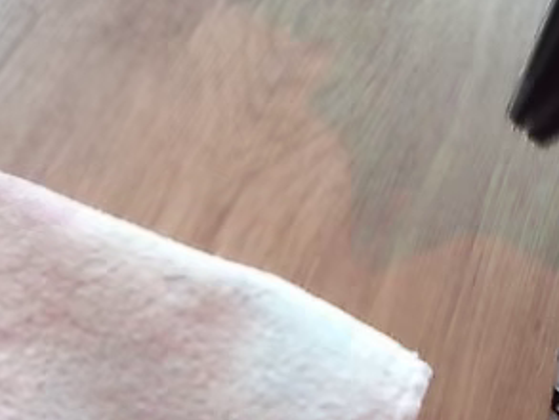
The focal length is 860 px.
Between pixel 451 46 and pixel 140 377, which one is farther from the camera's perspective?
pixel 451 46

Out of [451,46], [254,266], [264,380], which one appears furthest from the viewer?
[451,46]

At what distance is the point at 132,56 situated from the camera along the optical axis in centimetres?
26.8

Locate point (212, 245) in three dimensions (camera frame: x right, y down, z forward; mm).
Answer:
(-18, 9, 230)

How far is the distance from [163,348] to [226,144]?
0.083 metres

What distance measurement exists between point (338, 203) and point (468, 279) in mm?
40

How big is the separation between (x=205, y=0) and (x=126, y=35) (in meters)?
0.031

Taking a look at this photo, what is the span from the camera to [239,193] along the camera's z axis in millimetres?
242

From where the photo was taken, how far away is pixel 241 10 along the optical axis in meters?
0.290

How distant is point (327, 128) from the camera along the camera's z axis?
0.264 meters

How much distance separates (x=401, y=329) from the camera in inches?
8.84

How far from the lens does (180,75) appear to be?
26.7cm

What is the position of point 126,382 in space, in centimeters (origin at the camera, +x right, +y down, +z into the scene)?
(-3.3, 3.7, 18.3)

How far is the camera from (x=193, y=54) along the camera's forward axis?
0.896ft

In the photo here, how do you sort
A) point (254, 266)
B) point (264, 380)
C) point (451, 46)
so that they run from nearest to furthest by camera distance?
point (264, 380) → point (254, 266) → point (451, 46)

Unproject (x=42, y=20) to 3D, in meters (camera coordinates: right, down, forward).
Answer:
(-0.075, -0.060, 0.271)

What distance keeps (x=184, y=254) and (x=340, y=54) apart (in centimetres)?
11.1

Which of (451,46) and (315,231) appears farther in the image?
(451,46)

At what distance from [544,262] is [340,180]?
2.35 inches

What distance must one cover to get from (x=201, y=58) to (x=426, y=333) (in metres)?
0.111

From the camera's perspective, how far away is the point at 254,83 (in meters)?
0.270

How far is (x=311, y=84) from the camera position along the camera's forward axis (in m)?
0.274

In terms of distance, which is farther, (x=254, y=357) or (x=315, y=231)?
(x=315, y=231)
